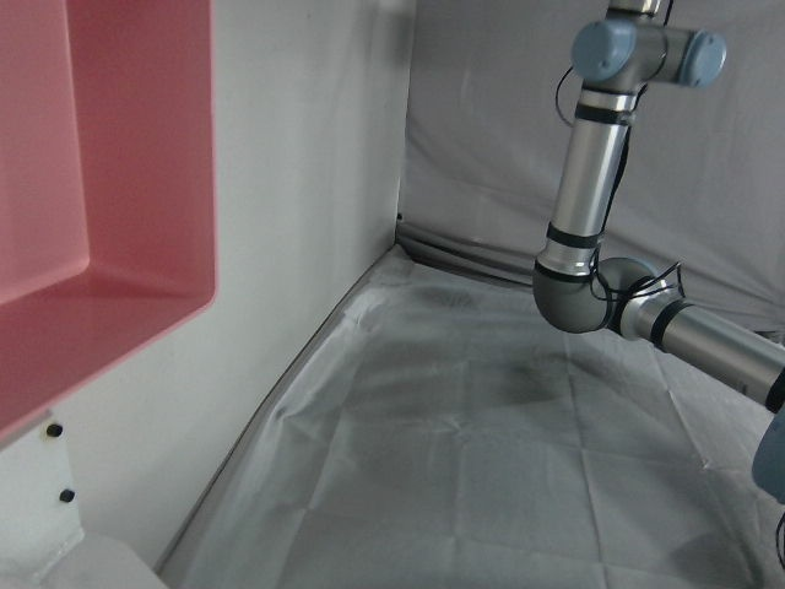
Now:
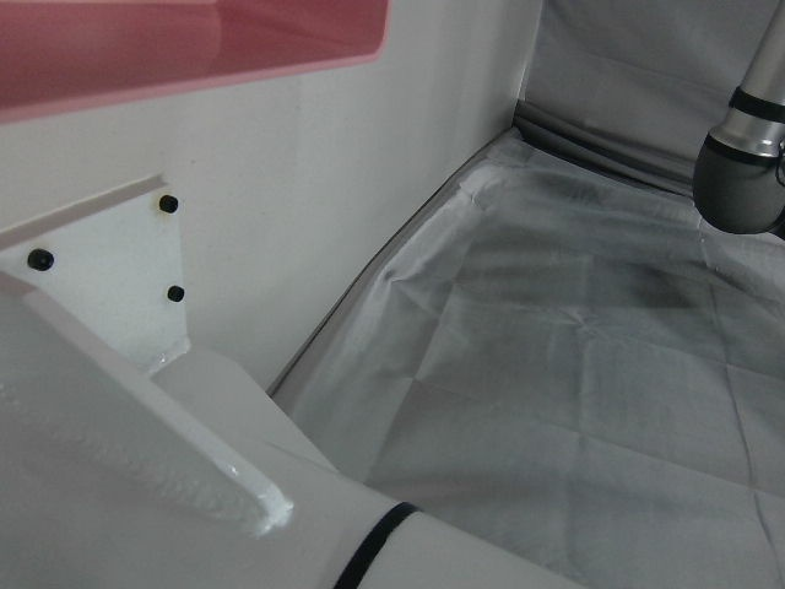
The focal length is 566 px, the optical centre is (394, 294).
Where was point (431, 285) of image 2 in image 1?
[321, 414]
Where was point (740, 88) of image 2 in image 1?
[551, 224]
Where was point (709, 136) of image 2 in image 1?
[537, 262]
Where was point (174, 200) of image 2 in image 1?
[59, 427]
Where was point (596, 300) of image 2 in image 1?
[471, 404]
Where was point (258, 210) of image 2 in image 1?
[141, 400]
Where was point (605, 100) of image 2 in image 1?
[470, 215]
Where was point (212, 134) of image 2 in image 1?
hidden
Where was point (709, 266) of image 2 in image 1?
[569, 357]
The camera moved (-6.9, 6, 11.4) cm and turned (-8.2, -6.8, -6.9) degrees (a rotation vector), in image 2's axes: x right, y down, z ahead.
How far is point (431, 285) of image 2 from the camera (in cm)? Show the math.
Match in image 1: (321, 414)
Lens distortion: small
Without the rotation = (321, 414) rotated by (8.2, 6.8, 6.9) degrees = (381, 325)
Shift in x = 381 - 431 = -50 px
Pixels from centre = 381 - 394 = -13 px
Depth = (focal length * move right - pixels from centre * move ahead) / shift = (566 * (-6.9) - (-13) * 11.4) / (-50) = (-3905.4 - (-148.2)) / (-50) = -3757.2 / (-50) = 75.1 cm
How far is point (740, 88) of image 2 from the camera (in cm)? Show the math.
Match in image 1: (551, 224)
Lens distortion: small
Without the rotation = (551, 224) rotated by (8.2, 6.8, 6.9) degrees = (645, 160)
Shift in x = 645 - 740 = -95 px
Pixels from centre = 645 - 394 = 251 px
Depth = (focal length * move right - pixels from centre * move ahead) / shift = (566 * (-6.9) - 251 * 11.4) / (-95) = (-3905.4 - 2861.4) / (-95) = -6766.8 / (-95) = 71.2 cm
